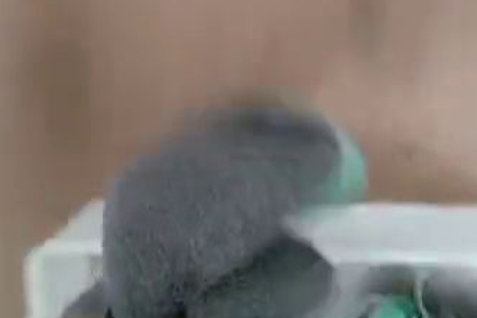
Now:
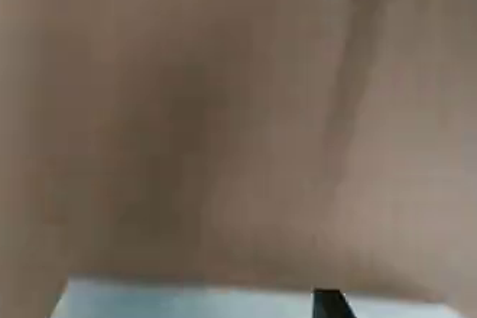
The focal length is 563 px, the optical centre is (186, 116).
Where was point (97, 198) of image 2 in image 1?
[123, 106]
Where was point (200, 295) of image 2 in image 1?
hidden
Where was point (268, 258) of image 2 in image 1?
hidden
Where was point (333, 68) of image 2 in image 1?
out of view
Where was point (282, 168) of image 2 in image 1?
[319, 54]
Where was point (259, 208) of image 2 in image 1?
[298, 103]
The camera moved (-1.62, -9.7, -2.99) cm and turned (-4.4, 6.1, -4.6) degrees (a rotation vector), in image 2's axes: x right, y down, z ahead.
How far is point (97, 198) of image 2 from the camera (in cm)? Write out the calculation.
Match in image 1: (123, 106)
Lens distortion: small
Corrected for the turn = (123, 106) rotated by (4.4, -6.1, 4.6) degrees = (64, 54)
Parallax in y = 54 - 198 = -144 px
Pixels from centre = 54 - 116 = -62 px
Depth = (focal length * move down - pixels from centre * move ahead) / parallax = (563 * (-9.7) - (-62) * (-2.99)) / (-144) = (-5461.1 - 185.38) / (-144) = -5646.48 / (-144) = 39.2 cm
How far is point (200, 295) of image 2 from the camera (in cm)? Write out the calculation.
Match in image 1: hidden, so can't triangulate
Estimated depth ~ 41.5 cm
